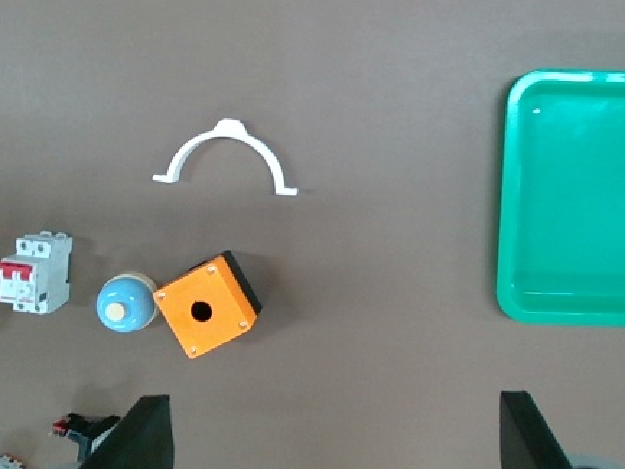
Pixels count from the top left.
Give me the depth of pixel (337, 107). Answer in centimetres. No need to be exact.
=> About 58 cm
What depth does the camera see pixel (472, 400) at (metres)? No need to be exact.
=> About 0.63 m
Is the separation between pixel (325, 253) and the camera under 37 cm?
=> No
